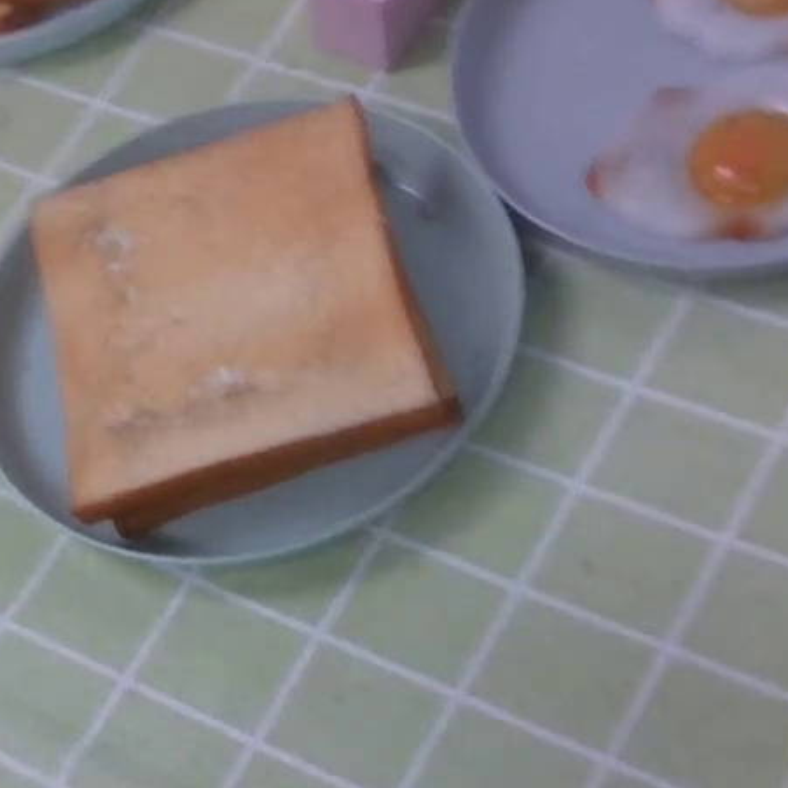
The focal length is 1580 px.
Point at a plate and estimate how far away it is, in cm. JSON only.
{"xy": [453, 231], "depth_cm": 54.6}
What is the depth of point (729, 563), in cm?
47.6
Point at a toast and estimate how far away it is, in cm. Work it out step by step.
Position in the image: (243, 336)
Endpoints: (60, 376), (401, 265)
Span in the image = √((401 - 60)² + (376 - 265)²) = 359 px
Actual span ≈ 11.4 cm
Depth = focal length · actual span / span in the image = 1580 · 11.4 / 359 = 50.2 cm
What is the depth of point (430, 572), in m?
0.497
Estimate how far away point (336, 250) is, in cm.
49.9
